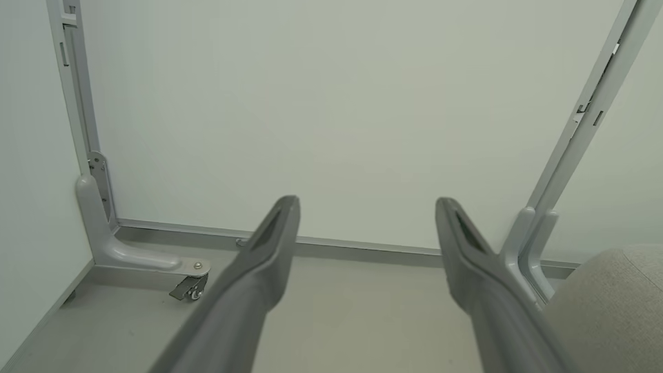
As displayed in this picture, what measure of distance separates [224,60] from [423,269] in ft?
2.149

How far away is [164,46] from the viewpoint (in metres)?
0.579

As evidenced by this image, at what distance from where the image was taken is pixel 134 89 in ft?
2.008

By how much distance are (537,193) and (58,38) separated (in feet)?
3.011

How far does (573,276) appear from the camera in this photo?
1.822 feet

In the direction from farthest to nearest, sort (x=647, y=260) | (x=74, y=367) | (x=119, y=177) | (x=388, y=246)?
1. (x=388, y=246)
2. (x=119, y=177)
3. (x=74, y=367)
4. (x=647, y=260)

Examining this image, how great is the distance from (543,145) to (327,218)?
495mm

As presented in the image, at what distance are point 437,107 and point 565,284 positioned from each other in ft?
1.306

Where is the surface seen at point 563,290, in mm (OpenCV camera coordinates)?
(415, 187, 568)

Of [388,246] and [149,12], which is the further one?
[388,246]

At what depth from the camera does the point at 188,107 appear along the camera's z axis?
0.633m

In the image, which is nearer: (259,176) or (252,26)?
(252,26)

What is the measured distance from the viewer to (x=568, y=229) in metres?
0.800

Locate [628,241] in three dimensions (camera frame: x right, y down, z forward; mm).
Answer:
(790, 147, 824)

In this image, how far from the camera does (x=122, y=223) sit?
29.57 inches

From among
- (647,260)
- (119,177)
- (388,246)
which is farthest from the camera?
(388,246)

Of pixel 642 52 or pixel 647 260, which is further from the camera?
pixel 642 52

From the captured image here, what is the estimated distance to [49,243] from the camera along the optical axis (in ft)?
1.698

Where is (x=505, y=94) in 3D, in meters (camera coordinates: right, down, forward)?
(0.338, -0.179, 0.635)

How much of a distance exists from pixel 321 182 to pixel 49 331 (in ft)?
1.782

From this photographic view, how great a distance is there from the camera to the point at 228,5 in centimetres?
55.1

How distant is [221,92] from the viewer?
2.034 feet

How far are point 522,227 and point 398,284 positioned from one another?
1.078 ft
